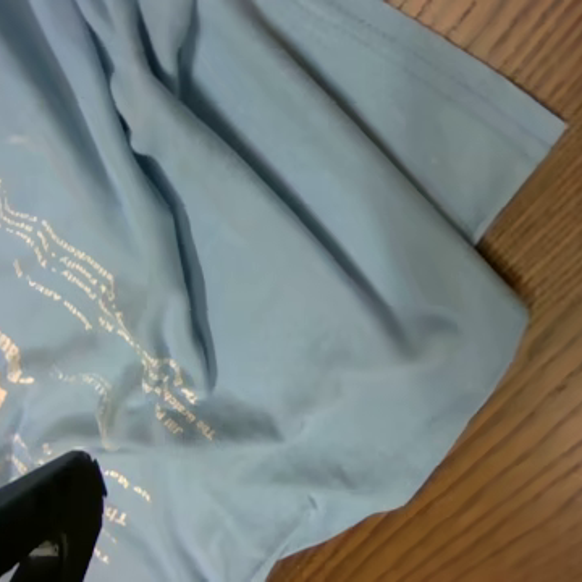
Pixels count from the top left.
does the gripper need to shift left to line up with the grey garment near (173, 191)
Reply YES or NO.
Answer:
YES
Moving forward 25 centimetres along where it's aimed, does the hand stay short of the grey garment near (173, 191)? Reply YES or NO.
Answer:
NO
